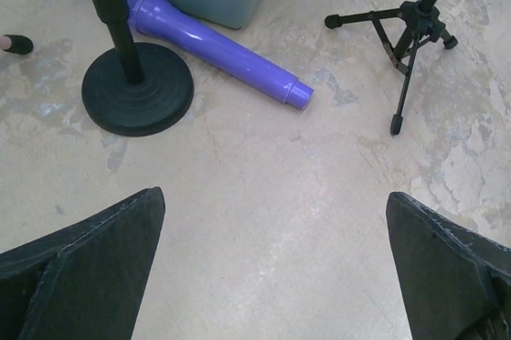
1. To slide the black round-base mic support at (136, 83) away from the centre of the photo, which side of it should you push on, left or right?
Right
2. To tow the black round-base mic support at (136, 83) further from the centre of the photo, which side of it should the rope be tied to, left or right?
Left
